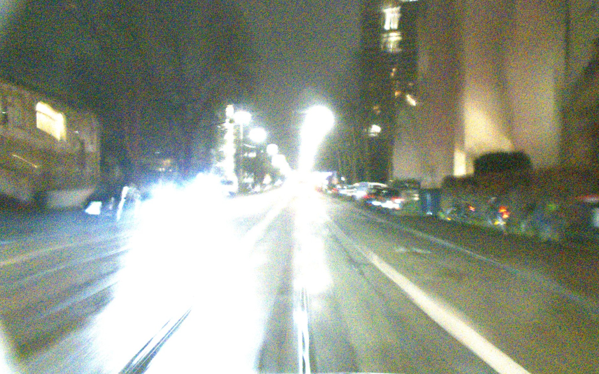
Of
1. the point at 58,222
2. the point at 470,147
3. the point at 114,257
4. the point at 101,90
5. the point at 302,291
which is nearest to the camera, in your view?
the point at 302,291

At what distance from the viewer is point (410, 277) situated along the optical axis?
28.5ft

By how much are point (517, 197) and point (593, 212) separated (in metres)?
3.76

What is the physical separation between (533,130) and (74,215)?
25.8 m

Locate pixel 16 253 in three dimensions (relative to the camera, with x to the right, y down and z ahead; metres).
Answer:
(-6.02, 1.35, 11.01)

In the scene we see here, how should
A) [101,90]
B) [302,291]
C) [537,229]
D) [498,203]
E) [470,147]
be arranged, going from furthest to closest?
[470,147] → [101,90] → [498,203] → [537,229] → [302,291]

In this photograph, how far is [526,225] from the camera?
15.4m

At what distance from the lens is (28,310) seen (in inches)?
242

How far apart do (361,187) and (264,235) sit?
29.4 m

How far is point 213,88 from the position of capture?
129 ft

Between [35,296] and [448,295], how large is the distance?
5633 mm

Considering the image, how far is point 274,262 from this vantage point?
9987 millimetres

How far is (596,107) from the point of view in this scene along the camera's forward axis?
18410mm

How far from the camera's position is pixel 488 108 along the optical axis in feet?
125

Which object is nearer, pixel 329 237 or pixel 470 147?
pixel 329 237

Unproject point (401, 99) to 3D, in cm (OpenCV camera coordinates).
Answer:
(769, -628, 3848)

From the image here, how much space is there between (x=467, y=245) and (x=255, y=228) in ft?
24.7

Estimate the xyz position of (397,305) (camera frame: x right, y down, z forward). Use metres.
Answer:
(1.27, 1.47, 6.65)

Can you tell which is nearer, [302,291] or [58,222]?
[302,291]

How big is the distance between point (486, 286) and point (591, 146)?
13922mm

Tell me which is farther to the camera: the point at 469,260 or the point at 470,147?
the point at 470,147

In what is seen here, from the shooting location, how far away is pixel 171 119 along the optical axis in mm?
40572

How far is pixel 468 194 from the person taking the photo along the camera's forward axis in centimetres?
2079
